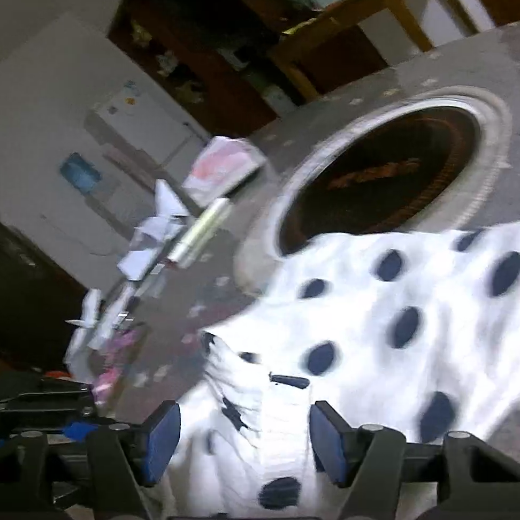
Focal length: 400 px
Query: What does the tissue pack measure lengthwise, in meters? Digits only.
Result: 0.136
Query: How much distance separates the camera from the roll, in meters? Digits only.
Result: 0.627
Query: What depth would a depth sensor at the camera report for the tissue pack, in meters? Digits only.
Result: 0.606
